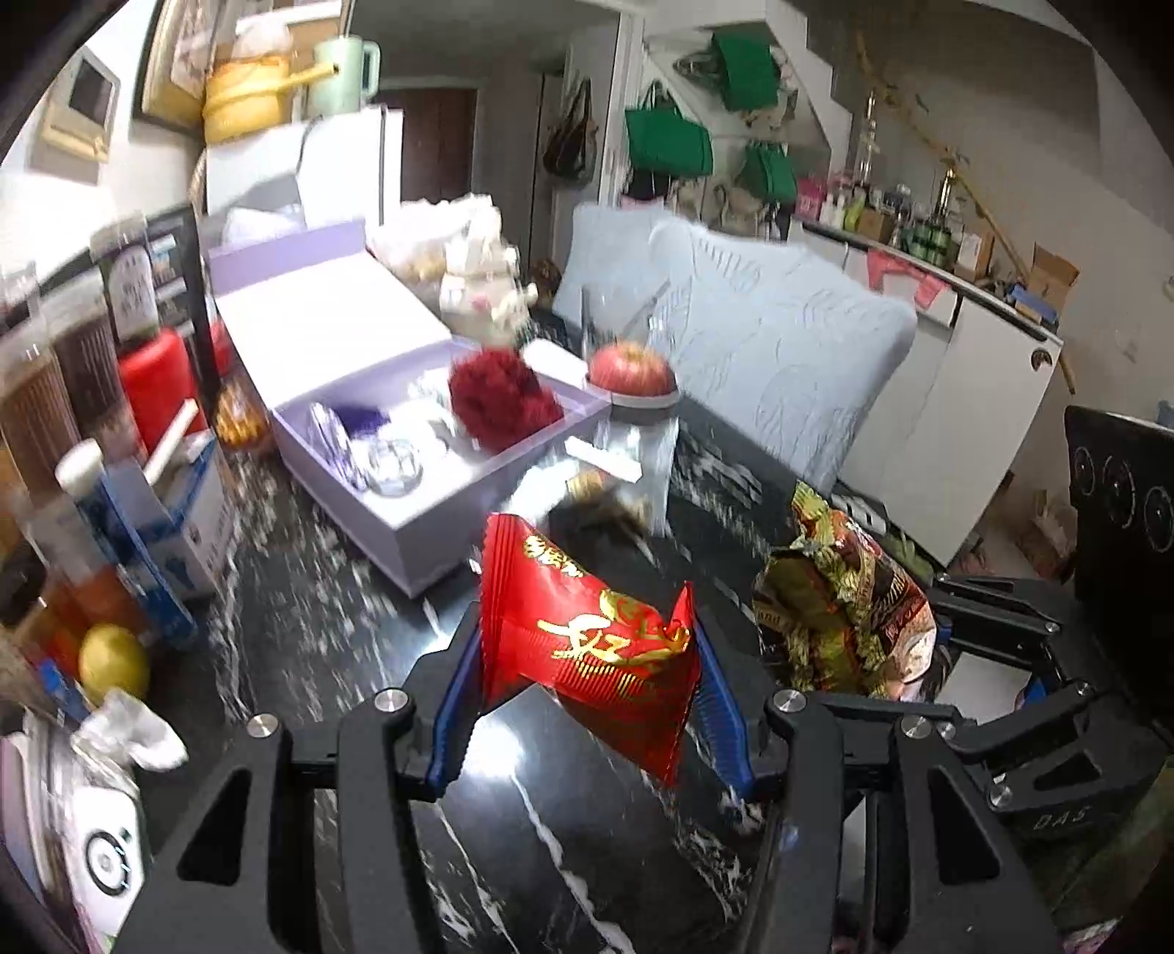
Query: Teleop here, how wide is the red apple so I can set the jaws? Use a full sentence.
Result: The breadth of the red apple is about 7.6 centimetres.
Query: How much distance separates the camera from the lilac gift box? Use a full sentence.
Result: As far as I can tell, the lilac gift box is 40.0 centimetres from the camera.
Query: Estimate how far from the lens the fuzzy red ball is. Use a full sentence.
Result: As far as I can tell, the fuzzy red ball is 34.9 centimetres from the camera.
